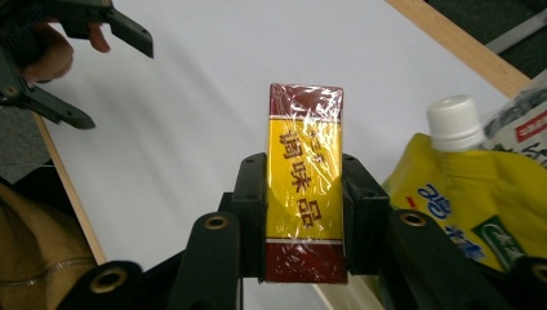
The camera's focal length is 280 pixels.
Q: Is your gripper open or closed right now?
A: It is closed on a small wrapped box, with a jaw against each side.
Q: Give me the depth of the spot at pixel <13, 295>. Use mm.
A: 267 millimetres
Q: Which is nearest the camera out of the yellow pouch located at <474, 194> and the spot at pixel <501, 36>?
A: the yellow pouch located at <474, 194>
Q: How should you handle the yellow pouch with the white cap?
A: Grip it gently and keep the cap upright, since squeezing the soft pouch hard could make it leak.
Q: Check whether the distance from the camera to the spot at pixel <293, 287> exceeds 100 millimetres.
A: yes
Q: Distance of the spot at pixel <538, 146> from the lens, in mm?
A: 189 millimetres
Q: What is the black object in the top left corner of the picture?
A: It is another gripper with a person's hand on it.
